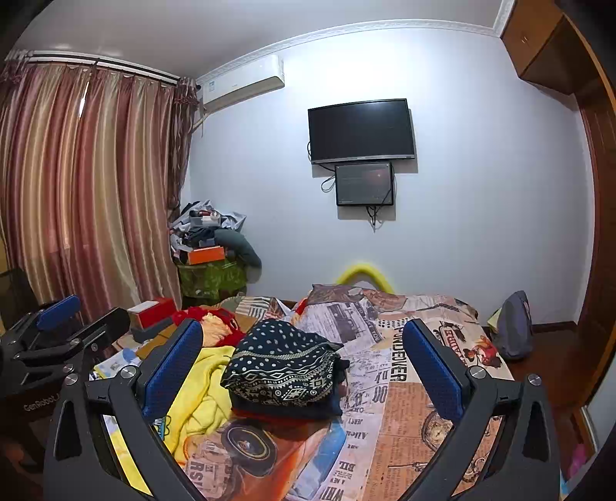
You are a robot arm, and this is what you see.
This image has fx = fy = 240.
depth order the surface at (144,233) vs the surface at (382,70) - farther ... The surface at (144,233).
estimated depth of the surface at (421,420) ... 1.2ft.
the surface at (386,170) / the surface at (382,70) distance ... 2.7ft.
the surface at (386,170) observed depth ... 4.7ft.
depth reading for the surface at (128,246) ... 5.2ft.
the surface at (378,216) distance from the surface at (421,420) ... 4.6ft.
range to the surface at (378,216) ... 5.2ft.
